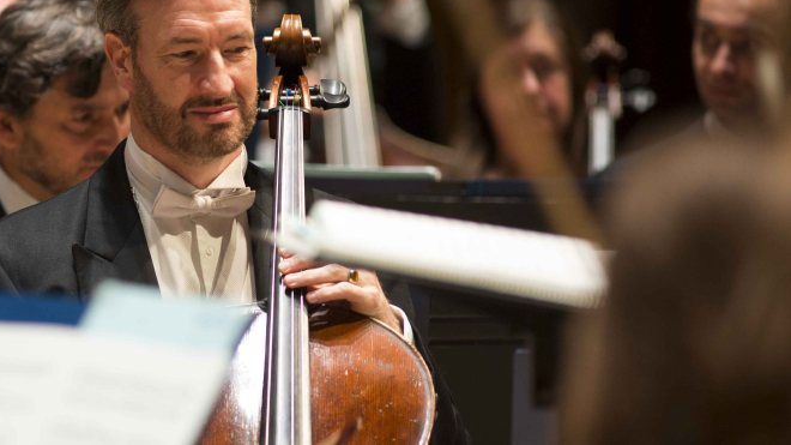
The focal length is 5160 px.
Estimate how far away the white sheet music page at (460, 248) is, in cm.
502.9
